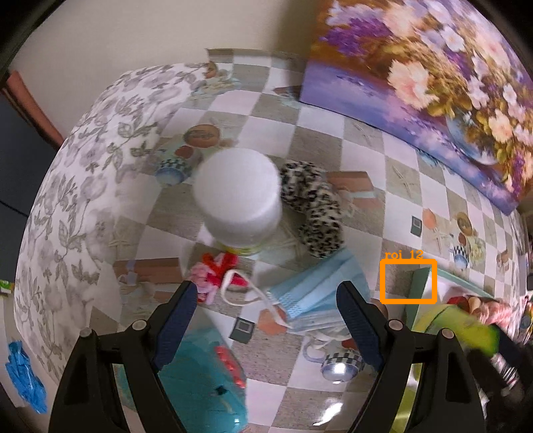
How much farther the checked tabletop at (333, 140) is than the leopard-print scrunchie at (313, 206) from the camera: 79 millimetres.
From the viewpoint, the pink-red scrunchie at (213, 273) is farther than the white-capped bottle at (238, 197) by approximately 65 millimetres.
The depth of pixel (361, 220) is 214 millimetres.
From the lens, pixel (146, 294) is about 186 millimetres away.
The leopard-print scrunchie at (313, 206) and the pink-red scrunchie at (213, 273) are 104 millimetres apart.
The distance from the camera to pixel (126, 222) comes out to 208 millimetres.
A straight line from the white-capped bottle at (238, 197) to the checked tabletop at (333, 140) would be 200 millimetres long.
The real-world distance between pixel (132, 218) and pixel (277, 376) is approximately 240 millimetres.
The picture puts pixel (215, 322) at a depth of 182 millimetres.
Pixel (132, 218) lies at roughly 209 millimetres from the camera.
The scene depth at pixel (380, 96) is 212 millimetres.
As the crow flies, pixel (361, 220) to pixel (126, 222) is 279 millimetres.
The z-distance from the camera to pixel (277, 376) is 168 millimetres.
